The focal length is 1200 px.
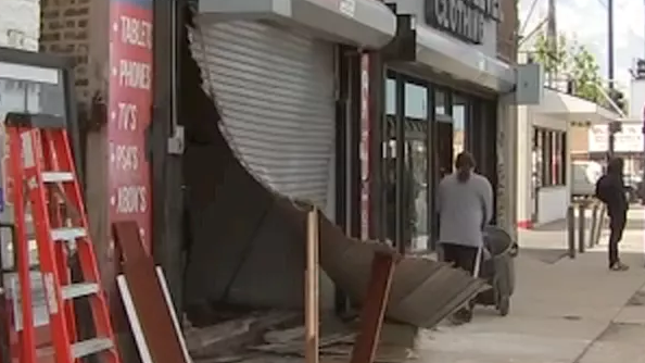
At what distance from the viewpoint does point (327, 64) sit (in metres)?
11.8

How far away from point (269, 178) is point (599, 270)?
11.0 m

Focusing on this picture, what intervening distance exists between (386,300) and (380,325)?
0.64 feet

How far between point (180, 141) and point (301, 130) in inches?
89.7

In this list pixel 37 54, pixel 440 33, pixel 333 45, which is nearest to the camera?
pixel 37 54

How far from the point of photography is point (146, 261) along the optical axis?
8000mm

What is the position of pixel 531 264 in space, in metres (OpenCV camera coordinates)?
(3.52, 1.40, 20.24)

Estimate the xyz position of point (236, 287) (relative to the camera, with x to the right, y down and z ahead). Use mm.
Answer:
(-815, 999, 11244)

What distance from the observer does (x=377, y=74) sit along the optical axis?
13.0m

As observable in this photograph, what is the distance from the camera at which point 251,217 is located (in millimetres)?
11114

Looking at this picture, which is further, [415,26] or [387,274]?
[415,26]

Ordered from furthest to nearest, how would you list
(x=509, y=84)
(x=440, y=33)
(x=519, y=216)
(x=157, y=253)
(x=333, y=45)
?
(x=519, y=216)
(x=509, y=84)
(x=440, y=33)
(x=333, y=45)
(x=157, y=253)

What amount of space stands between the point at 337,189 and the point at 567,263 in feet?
31.6

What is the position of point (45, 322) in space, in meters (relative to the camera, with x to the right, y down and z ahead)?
(-1.60, 0.81, 6.83)

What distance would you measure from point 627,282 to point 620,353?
6.94m

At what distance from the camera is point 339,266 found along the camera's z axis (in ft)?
31.6

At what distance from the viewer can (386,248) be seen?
28.7 ft

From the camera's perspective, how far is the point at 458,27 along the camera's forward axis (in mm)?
16151

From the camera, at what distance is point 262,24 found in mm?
9986

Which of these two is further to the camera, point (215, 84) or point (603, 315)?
point (603, 315)

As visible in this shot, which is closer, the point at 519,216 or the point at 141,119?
the point at 141,119

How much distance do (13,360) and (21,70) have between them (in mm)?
1640

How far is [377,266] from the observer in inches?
342
